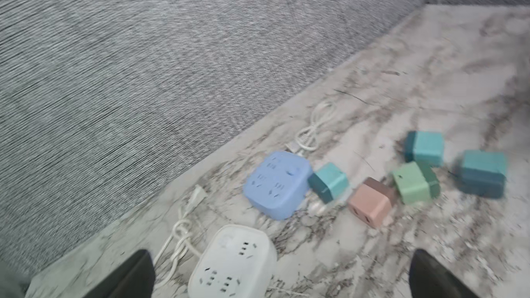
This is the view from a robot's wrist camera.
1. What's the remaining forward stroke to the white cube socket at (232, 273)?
Around 143 millimeters.
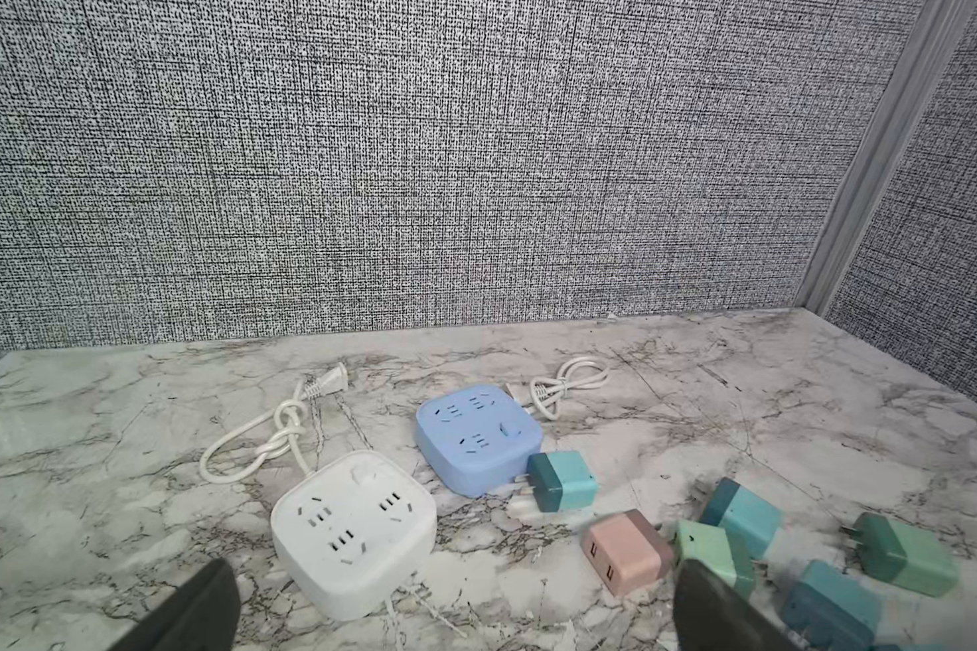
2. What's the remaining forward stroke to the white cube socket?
Around 155 millimeters.
